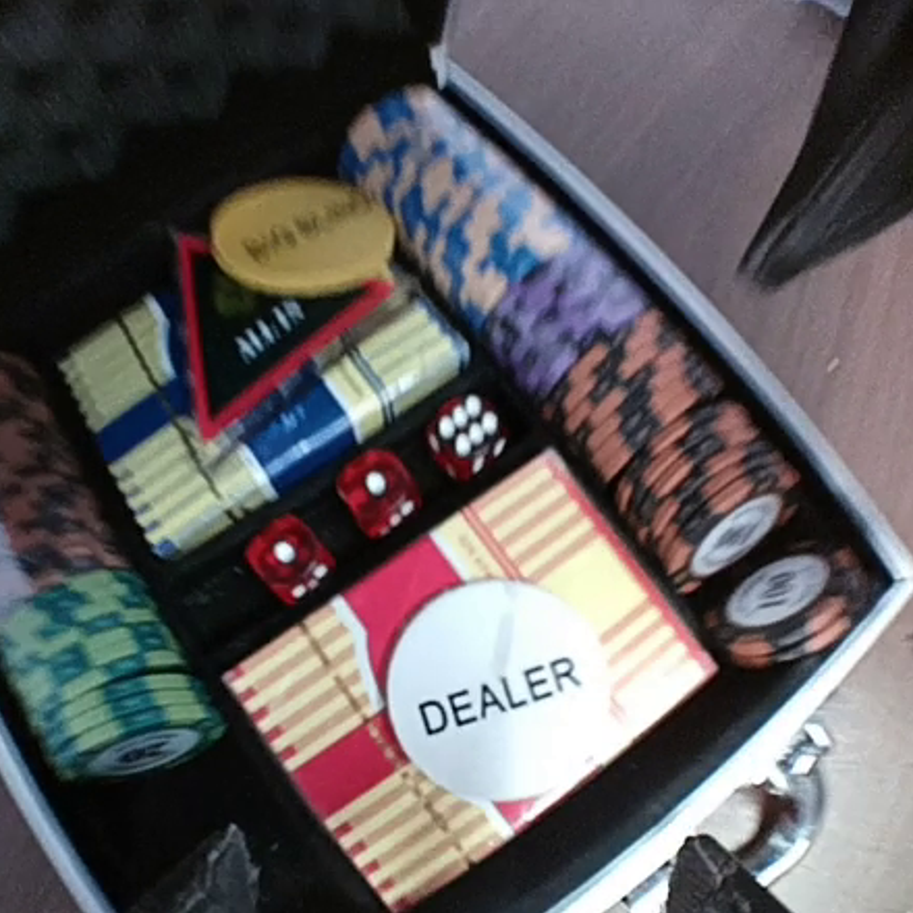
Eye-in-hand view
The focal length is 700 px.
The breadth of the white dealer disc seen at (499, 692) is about 4.8 cm.
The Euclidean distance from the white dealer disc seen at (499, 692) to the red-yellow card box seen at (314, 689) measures 3.9 cm.
